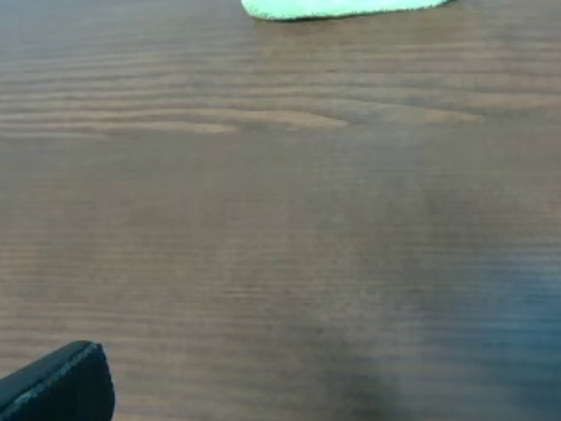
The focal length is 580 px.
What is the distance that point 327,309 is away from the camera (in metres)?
0.25

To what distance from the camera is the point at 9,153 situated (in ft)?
1.17

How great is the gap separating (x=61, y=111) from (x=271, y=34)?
0.446 ft

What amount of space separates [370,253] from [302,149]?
0.251 feet

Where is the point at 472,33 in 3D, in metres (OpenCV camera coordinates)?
(0.118, -0.109, 0.339)

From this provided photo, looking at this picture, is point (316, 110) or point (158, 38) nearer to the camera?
point (316, 110)

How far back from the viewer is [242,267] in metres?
0.27

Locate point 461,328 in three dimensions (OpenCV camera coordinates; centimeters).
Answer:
(7.2, 4.7, 22.6)

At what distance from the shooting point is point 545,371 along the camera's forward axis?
207 millimetres

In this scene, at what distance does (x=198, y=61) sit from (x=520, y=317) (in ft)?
0.83

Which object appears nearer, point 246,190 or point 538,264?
point 538,264

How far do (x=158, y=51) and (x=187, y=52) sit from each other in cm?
2.1

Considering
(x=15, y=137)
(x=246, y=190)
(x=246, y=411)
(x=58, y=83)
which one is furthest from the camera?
(x=58, y=83)

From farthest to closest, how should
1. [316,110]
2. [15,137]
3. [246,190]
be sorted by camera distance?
[15,137], [316,110], [246,190]

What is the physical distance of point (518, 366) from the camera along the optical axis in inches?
8.32

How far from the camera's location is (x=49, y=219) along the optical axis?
31.4cm

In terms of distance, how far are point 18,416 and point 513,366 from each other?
0.592 feet

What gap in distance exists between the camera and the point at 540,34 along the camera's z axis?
325 mm

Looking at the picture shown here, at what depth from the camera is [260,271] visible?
0.871 ft

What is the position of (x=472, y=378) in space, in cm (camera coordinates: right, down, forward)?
(7.2, 6.3, 21.3)

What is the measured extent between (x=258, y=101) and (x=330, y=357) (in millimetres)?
164

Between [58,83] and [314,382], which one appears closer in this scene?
[314,382]

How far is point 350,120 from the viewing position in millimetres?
313
